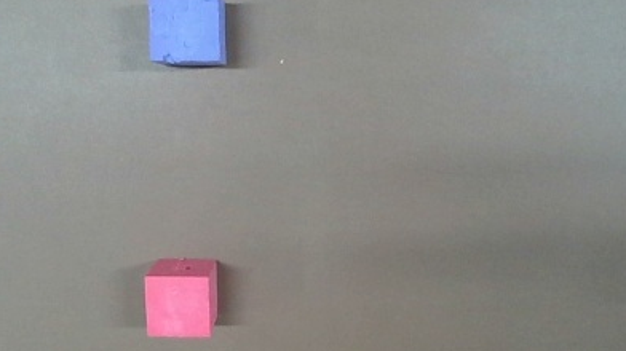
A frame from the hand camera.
Question: Ranking the objects by how close they appear to the image's bottom edge, closest first, does the small matte purple-blue cube at x=186, y=18 rank above the small matte pinkish-red cube at x=182, y=308?
Answer: No.

Question: If the photo were a map with north at the top, would the small matte pinkish-red cube at x=182, y=308 be north of the small matte purple-blue cube at x=186, y=18?
Answer: No.

Question: If you cut the photo in half but wanted to keep the small matte pinkish-red cube at x=182, y=308, which half would you keep, left or right?
Answer: Left.

